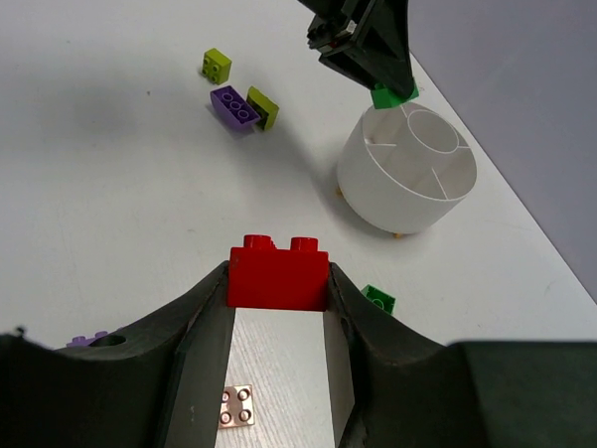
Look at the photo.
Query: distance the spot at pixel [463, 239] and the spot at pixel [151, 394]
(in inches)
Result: 20.3 inches
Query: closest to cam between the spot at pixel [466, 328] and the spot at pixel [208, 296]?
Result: the spot at pixel [208, 296]
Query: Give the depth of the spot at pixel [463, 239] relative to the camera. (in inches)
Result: 20.3 inches
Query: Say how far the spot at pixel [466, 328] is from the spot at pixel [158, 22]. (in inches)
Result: 22.8 inches
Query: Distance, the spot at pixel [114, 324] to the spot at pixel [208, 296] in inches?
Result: 10.7 inches
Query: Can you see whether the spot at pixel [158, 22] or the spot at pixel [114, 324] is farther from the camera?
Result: the spot at pixel [158, 22]
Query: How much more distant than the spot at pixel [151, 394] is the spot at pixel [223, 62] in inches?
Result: 17.4 inches
